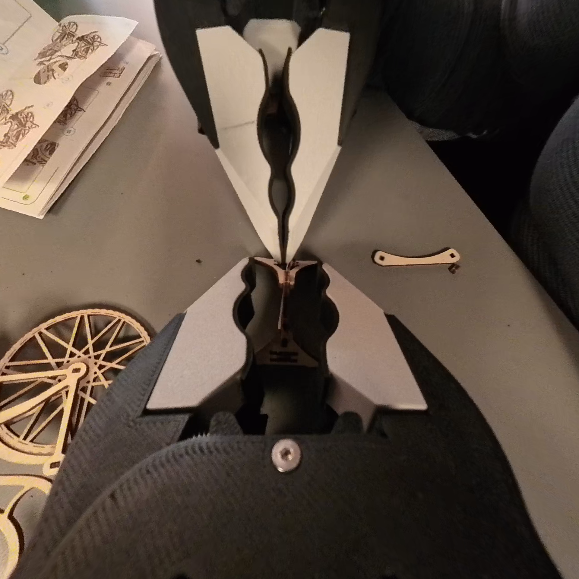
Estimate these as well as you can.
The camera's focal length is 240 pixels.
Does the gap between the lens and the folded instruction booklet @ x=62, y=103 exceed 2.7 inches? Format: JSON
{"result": true}

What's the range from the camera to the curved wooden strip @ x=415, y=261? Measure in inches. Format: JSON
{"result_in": 6.1}

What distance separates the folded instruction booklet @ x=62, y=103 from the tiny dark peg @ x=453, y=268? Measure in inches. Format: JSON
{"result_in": 10.3}

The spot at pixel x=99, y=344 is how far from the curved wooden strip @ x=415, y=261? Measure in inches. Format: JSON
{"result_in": 7.5}

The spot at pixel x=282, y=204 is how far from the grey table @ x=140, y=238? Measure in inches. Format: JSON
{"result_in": 3.7}

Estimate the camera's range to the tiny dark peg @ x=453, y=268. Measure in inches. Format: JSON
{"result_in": 6.2}

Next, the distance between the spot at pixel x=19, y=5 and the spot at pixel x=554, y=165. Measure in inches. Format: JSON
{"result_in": 15.6}

